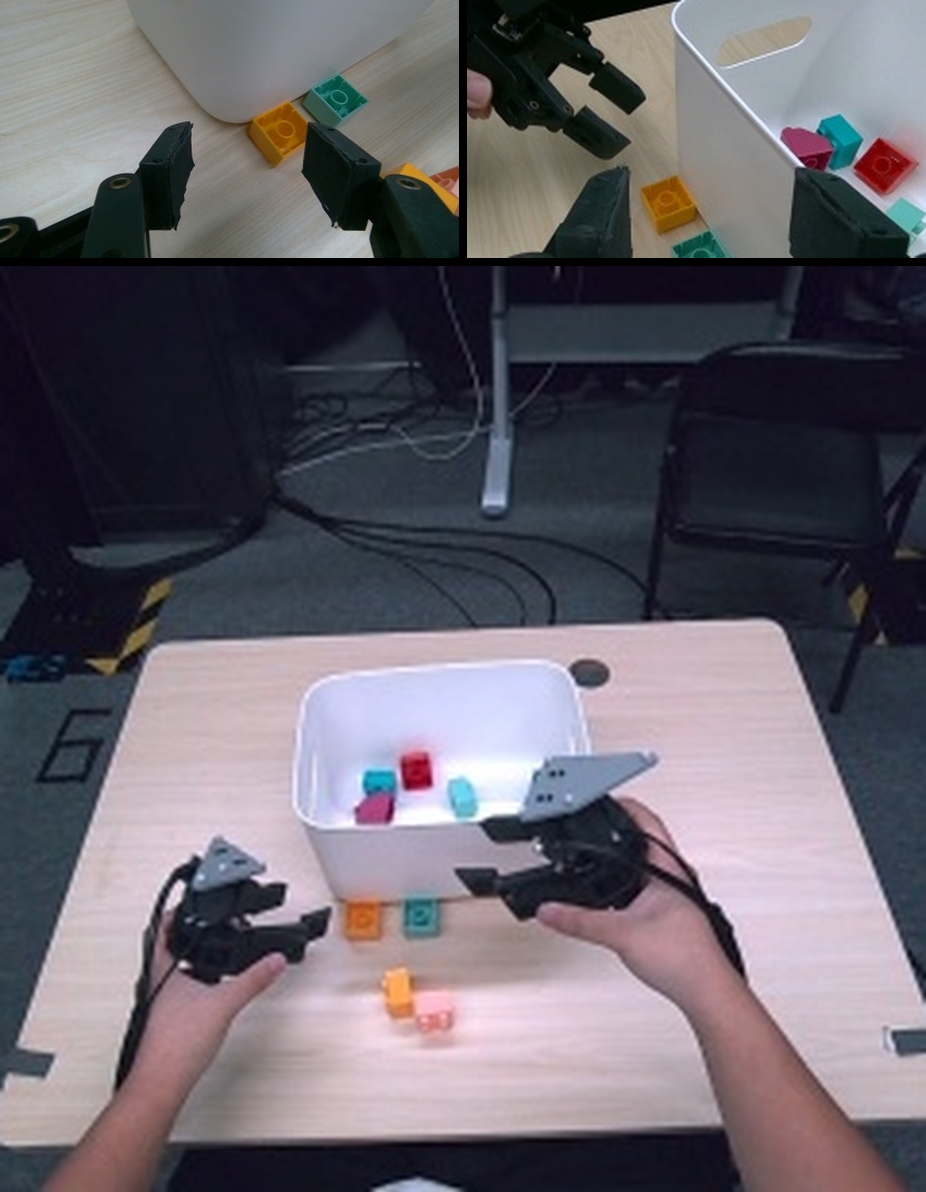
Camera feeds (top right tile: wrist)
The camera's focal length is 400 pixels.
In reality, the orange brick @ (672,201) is 1.3 inches wide.
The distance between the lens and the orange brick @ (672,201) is 11.6 inches.
